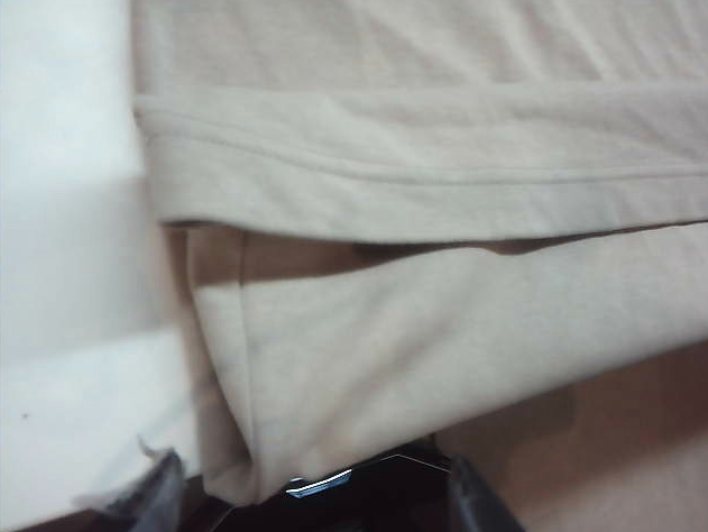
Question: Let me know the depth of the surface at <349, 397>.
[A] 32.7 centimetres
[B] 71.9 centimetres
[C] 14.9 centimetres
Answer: C

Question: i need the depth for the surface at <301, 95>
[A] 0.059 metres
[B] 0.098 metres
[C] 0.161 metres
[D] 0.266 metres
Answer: C

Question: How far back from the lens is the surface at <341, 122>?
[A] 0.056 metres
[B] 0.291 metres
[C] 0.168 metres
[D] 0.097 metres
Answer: C

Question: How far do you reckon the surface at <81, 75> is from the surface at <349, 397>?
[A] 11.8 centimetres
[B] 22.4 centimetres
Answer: A

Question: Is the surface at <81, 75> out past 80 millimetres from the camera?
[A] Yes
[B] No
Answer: A

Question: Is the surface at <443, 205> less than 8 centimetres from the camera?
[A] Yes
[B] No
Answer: B

